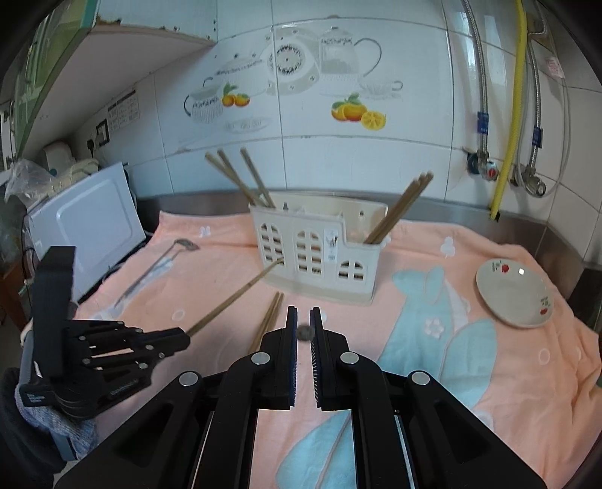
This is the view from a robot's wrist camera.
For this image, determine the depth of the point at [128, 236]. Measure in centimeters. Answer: Its depth is about 50.1 centimeters.
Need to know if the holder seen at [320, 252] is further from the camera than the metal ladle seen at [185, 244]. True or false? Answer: False
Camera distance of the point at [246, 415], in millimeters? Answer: 49 millimeters.
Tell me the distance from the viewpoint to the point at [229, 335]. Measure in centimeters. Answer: That's 30.9 centimeters.
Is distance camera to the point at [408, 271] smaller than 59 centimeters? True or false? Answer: True
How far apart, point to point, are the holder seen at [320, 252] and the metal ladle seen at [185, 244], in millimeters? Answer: About 331 millimeters, straight-line.
